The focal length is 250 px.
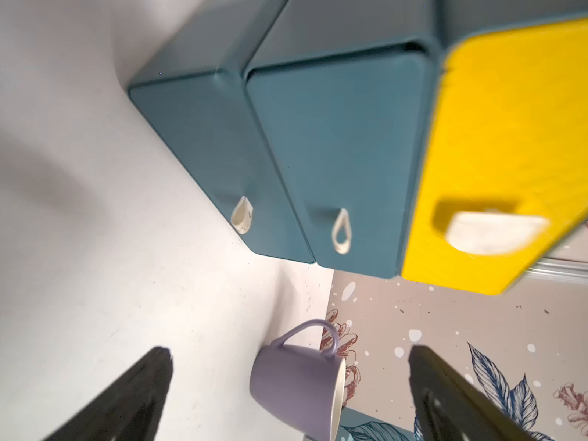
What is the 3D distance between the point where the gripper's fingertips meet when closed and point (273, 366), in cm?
23.3

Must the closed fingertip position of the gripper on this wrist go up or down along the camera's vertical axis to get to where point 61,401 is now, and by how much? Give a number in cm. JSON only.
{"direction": "down", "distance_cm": 3.5}

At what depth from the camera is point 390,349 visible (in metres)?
0.680

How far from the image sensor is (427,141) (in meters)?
0.099

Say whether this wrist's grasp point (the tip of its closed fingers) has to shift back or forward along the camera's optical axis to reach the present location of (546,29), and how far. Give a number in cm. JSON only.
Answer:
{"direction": "back", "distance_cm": 3.1}

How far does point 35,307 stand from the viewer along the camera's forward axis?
0.109 metres

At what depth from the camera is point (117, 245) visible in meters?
0.140

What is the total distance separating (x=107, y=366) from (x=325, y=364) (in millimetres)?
216

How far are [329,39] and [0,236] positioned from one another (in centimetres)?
14.7

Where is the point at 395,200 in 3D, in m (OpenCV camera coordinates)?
(0.053, -0.010, 0.131)

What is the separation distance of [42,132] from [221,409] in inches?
10.35

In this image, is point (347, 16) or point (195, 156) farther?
point (195, 156)

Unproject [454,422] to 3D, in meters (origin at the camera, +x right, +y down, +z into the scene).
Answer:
(0.046, 0.054, 0.073)

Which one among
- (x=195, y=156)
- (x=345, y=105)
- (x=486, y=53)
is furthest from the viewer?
(x=195, y=156)

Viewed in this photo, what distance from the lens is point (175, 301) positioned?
0.183 metres

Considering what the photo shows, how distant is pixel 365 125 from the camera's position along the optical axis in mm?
99

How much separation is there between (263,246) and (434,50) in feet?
0.653

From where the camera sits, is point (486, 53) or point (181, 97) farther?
point (181, 97)

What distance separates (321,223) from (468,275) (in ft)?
0.348

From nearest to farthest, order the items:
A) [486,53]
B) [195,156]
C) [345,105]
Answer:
[486,53] < [345,105] < [195,156]

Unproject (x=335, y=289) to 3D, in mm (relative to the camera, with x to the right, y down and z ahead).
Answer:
(133, 206, 800)

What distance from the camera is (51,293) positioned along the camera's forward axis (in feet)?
0.374

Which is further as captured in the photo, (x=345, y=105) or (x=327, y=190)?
(x=327, y=190)

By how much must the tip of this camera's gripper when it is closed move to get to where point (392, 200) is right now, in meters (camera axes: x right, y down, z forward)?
(0.053, -0.058, 0.036)

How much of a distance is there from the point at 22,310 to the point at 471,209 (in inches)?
8.19

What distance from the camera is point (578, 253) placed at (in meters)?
0.619

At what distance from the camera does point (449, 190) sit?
0.116 m
